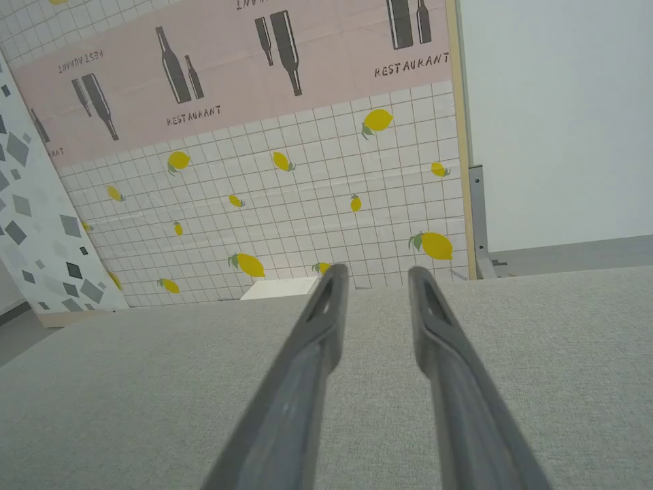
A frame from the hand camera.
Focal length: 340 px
The depth offset of pixel (237, 276) relative to pixel (158, 17) is 28.9 centimeters.
The depth offset of pixel (90, 207) relative to pixel (356, 258) is 20.8 centimeters.
The depth offset of pixel (76, 314) relative to pixel (466, 267) is 58.6 centimeters.
From the viewpoint of this photo, pixel (295, 233) is 102.4 centimeters away.
